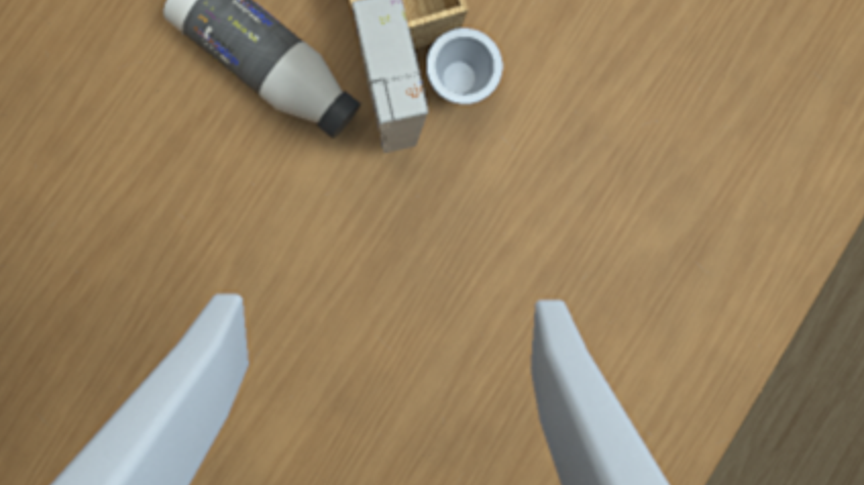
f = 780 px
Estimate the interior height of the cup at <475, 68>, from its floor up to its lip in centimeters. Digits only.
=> 4.3
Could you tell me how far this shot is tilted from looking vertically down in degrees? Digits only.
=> 4
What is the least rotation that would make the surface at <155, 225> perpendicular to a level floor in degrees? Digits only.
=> 90
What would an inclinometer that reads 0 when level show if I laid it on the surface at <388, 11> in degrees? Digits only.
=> 0
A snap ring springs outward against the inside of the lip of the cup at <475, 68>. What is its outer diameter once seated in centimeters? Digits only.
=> 3.7
